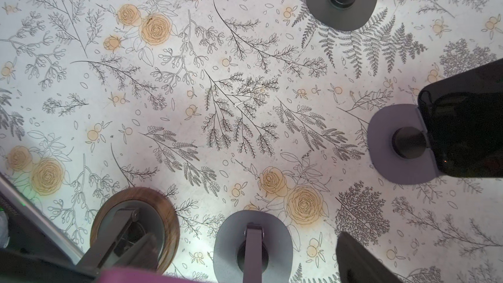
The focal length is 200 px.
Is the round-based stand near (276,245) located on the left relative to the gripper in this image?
No.
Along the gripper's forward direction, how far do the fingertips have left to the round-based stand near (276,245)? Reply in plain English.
Moving straight along its axis, the tool tip reaches the level of the round-based stand near (276,245) after 3 in.
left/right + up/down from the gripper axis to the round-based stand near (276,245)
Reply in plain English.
In gripper coordinates, pointing the fingers straight at the round-based stand near (276,245) calls for a shift of 1 in right and 4 in down.
